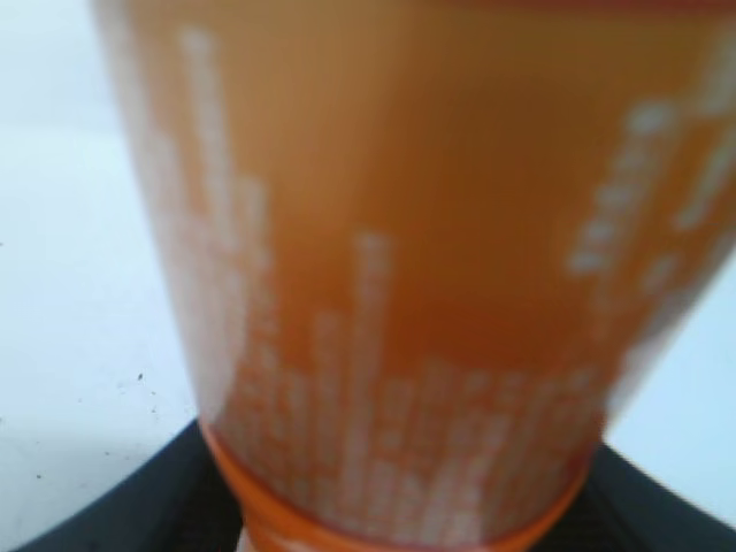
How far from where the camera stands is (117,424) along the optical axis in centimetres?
16.8

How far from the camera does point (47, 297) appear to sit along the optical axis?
0.200m

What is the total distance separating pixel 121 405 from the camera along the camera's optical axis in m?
0.172

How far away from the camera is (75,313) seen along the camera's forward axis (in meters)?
0.196

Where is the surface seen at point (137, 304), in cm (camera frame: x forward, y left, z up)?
(19.9, 8.1, -1.6)

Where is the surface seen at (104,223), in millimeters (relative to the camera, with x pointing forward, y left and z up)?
(226, 105, 13)

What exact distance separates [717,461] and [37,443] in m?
0.229

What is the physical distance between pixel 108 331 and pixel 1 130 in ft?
0.444

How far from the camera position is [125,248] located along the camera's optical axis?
0.712 feet

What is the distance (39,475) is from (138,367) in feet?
0.127

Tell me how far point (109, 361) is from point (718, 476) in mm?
214

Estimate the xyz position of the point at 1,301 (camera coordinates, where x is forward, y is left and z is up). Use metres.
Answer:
(0.198, 0.127, -0.015)

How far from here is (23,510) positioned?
15.5cm

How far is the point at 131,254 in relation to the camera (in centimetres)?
21.5

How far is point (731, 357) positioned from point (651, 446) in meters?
0.064

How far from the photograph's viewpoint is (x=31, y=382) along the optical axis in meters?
0.178

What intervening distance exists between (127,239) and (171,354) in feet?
0.194

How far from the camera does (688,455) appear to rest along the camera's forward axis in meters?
0.210
